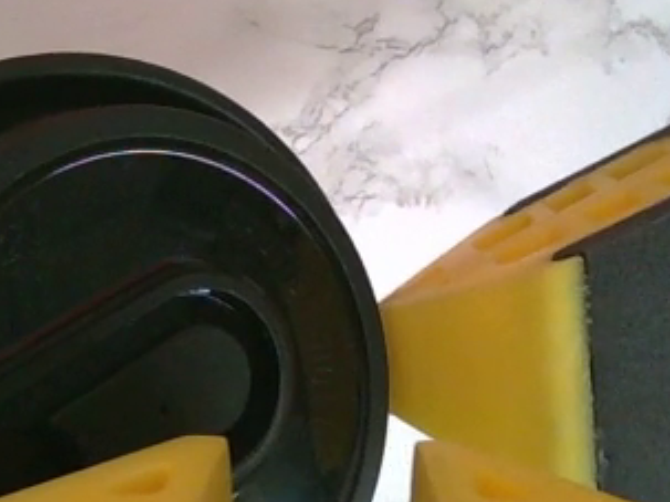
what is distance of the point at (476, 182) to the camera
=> 33.1 centimeters
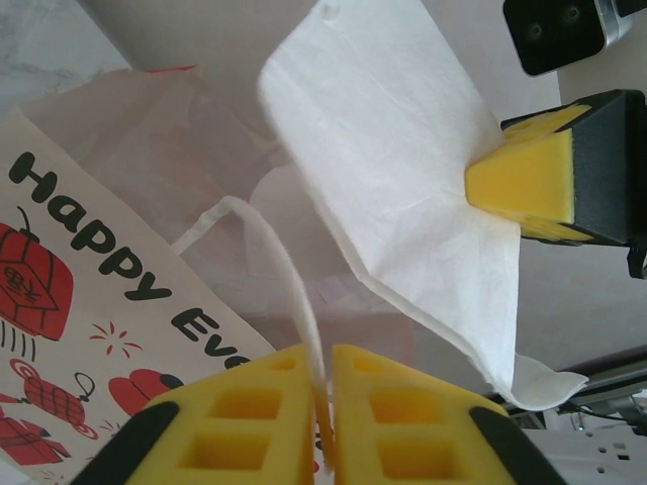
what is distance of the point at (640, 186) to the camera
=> 16.1 centimeters
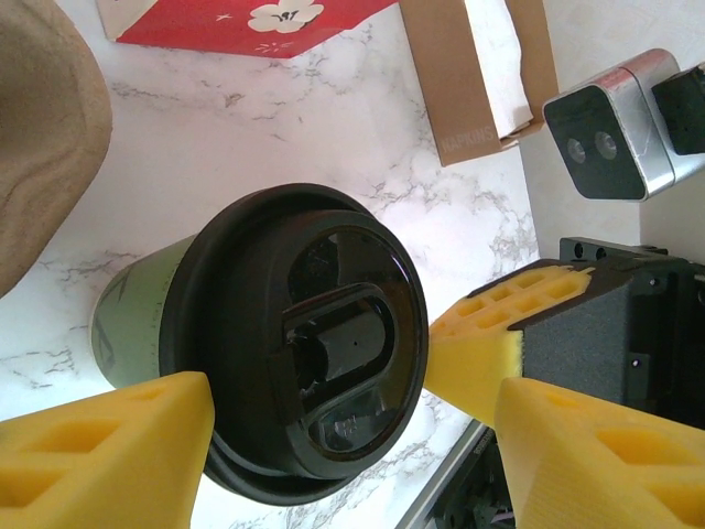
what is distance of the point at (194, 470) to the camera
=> 8.7 centimeters
